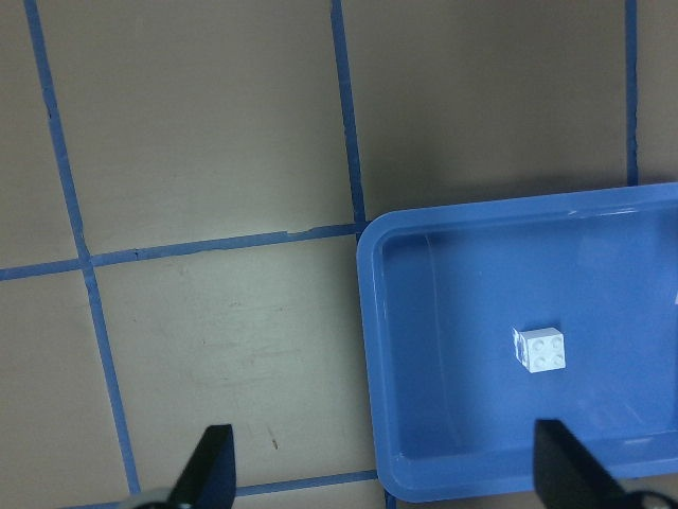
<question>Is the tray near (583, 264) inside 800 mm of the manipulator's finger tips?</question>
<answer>yes</answer>
